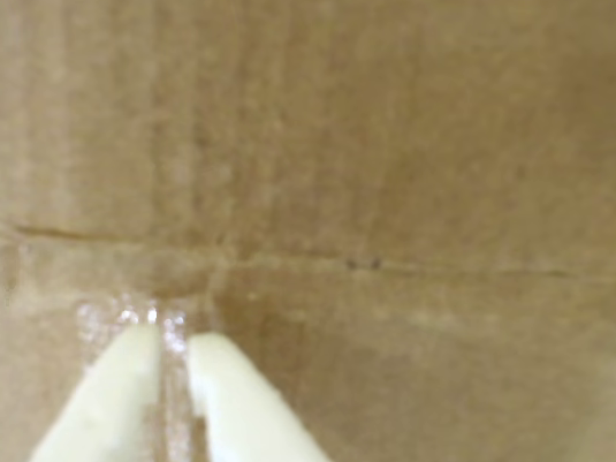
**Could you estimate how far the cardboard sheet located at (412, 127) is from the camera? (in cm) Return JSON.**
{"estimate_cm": 8.1}

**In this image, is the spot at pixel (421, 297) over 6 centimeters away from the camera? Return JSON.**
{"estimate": true}

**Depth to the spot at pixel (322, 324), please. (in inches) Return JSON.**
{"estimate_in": 3.5}

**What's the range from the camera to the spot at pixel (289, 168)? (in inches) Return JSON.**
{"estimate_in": 3.2}

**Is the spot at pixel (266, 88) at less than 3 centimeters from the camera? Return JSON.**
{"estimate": false}

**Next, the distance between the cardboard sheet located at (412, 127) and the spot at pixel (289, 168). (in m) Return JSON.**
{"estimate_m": 0.011}

